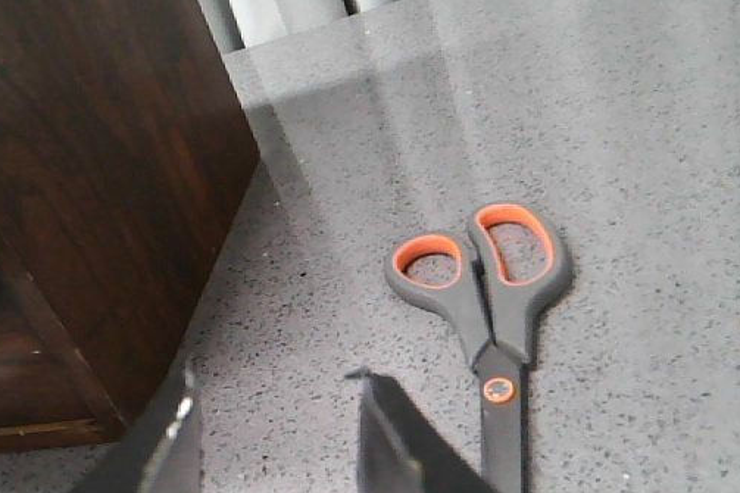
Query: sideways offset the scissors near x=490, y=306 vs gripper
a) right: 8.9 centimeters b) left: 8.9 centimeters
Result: a) right: 8.9 centimeters
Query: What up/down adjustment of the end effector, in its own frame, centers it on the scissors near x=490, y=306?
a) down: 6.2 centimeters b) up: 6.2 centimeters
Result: a) down: 6.2 centimeters
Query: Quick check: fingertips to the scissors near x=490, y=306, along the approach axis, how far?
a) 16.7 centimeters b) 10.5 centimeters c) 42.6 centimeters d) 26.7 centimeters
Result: a) 16.7 centimeters
